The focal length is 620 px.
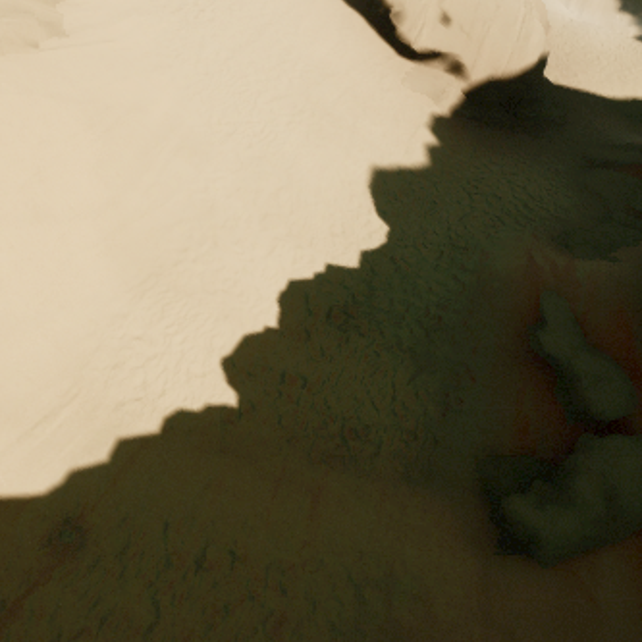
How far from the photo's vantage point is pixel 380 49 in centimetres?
2619

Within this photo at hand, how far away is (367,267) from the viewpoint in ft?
60.8

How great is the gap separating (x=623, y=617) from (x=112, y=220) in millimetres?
12875

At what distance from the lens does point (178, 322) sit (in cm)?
1447

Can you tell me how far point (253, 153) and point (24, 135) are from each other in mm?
7391

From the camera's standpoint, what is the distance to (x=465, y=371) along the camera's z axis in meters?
16.9

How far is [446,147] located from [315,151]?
643cm

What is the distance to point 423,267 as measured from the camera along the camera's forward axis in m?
19.1

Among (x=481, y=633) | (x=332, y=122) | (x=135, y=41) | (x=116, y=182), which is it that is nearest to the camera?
(x=481, y=633)

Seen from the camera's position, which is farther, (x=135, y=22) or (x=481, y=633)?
(x=135, y=22)

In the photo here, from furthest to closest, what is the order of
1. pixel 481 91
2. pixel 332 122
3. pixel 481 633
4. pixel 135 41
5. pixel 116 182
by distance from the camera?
pixel 481 91, pixel 332 122, pixel 135 41, pixel 116 182, pixel 481 633

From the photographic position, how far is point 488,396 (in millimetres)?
16360

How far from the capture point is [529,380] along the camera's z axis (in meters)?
16.5

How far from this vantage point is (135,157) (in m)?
16.4

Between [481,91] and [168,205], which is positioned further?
[481,91]

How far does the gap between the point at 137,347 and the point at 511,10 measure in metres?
22.9

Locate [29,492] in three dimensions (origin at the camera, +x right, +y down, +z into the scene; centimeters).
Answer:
(-488, 279, 1043)

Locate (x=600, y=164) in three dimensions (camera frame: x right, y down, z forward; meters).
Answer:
(11.71, -6.79, 26.73)

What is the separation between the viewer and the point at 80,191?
14490 mm

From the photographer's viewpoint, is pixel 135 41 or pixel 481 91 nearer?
pixel 135 41

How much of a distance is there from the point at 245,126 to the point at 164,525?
1291 cm

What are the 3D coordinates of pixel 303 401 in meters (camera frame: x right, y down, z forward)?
(-0.47, 1.74, 14.70)

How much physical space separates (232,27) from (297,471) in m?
16.6
